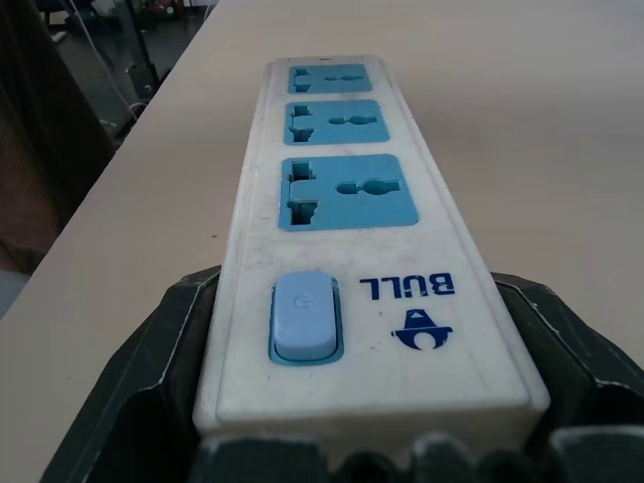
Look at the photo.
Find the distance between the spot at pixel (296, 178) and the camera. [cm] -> About 11.3 cm
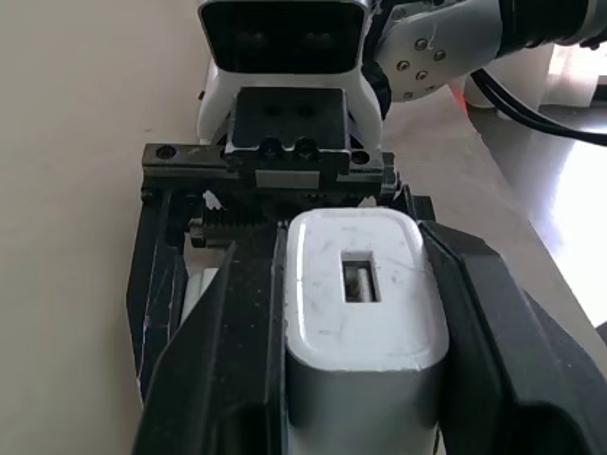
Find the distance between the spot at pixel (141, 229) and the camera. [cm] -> About 15.2 cm
